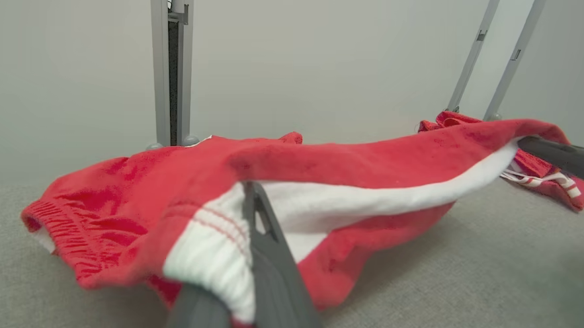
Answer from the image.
Question: Find any garment. Give the pixel, then the depth in inches.
Answer: (104, 206), 7.5 in

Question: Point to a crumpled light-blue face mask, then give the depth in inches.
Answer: Not in view

